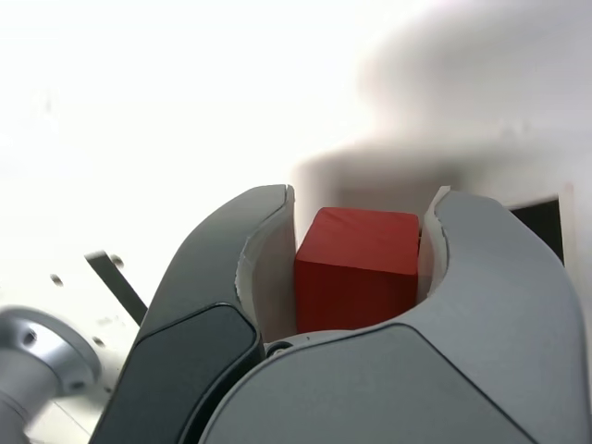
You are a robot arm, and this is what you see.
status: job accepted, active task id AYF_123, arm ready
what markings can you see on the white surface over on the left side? small dark round spots
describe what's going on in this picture a grey gripper is seen up close with a red cube between its two fingers. behind it is a bright white surface with soft shadows, and there's a shiny silver rounded part at the lower left.
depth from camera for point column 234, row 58 16.9 cm
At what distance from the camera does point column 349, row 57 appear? 16.0 cm
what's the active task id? AYF_123
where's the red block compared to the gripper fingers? the red block is in between the two gripper fingers.
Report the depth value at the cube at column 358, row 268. 11.2 cm
